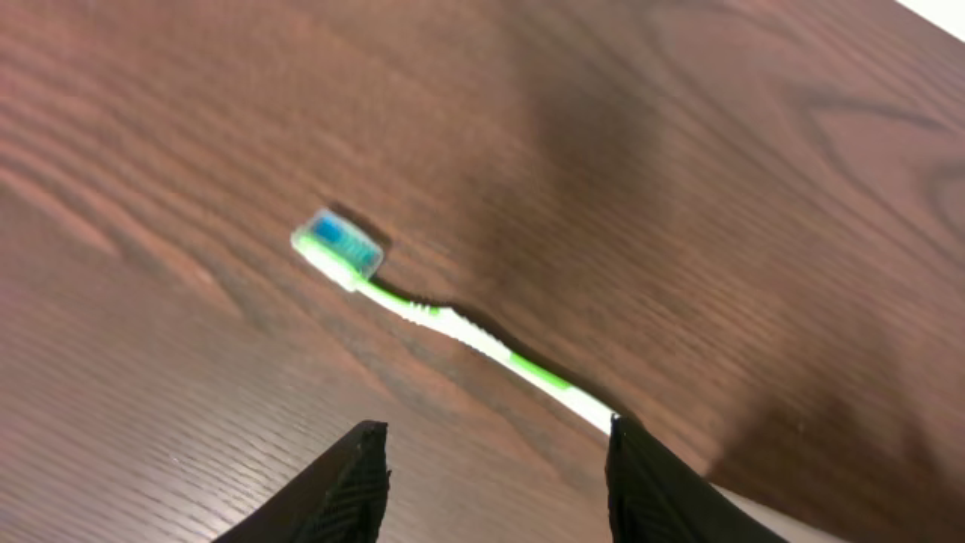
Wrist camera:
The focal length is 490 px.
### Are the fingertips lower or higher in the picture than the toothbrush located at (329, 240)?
lower

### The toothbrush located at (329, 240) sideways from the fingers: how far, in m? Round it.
0.07m left

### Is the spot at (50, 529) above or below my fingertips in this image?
below

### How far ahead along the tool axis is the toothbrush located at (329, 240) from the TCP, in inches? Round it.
5in

